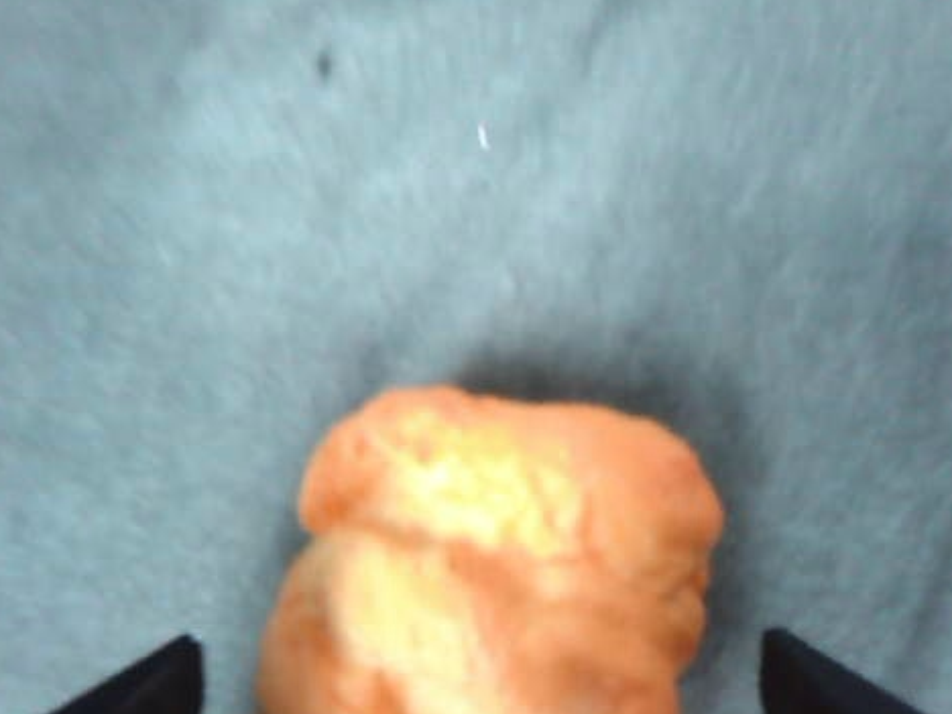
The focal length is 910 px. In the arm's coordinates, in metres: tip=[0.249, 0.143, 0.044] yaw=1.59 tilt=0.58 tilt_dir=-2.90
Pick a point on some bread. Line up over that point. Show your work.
Bread: at (472, 690)
Where the gripper would land: (485, 662)
Gap right in the picture ≈ 0.001 m
Gap up in the picture ≈ -0.002 m
Picture right, in the arm's axes = (cos(yaw), sin(yaw)) = (cos(1.59), sin(1.59)) = (-0.019, 1.000)
Picture up, in the arm's axes = (-sin(yaw), cos(yaw)) = (-1.000, -0.019)
Move = gap right × picture right + gap up × picture up = 0.001 × (-0.019, 1.000) + (-0.002) × (-1.000, -0.019) = (0.002, 0.001) m
Goal = tip + move = (0.249, 0.143) + (0.002, 0.001) = (0.251, 0.144) m
Distance to move = √(0.002² + 0.001²) = 0.002 m
Lined up before moving (within 0.02 m)? 0.002 < 0.02, so yes
